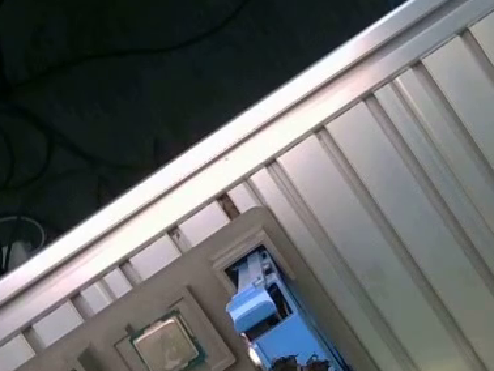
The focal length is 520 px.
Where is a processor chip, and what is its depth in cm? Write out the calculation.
Position in the image: (166, 348)
Edge pixels: (152, 324), (180, 370)
Span in pixels = sqrt((180 - 152)^2 + (370 - 324)^2) = 54 px
Actual span ≈ 3.5 cm
Depth = focal length * actual span / span in pixels = 520 * 3.5 / 54 = 33.7 cm
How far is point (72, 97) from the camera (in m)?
1.150
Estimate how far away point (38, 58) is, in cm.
114.6
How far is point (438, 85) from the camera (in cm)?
35.0
